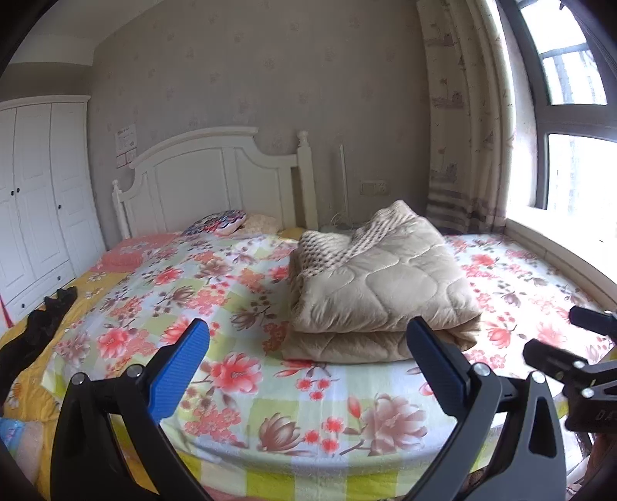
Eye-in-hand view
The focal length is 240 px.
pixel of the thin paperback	not visible
camera depth of the white headboard at pixel [200, 174]	131.0 cm
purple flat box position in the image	can't see any purple flat box
the floral sheet at pixel [239, 370] camera distance	30.4 cm
